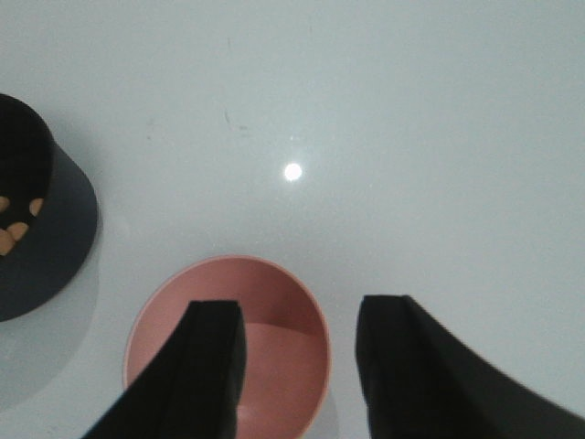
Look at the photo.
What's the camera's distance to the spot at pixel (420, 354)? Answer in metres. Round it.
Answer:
The depth is 0.09 metres.
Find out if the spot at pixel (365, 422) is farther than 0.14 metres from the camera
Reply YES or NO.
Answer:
YES
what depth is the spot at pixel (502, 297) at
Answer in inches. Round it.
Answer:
About 14 inches.
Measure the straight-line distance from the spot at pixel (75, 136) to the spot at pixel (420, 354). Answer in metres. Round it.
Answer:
Approximately 0.43 metres.
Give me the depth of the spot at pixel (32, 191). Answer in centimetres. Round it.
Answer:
Its depth is about 41 centimetres.
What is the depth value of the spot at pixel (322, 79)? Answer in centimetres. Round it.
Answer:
About 45 centimetres.
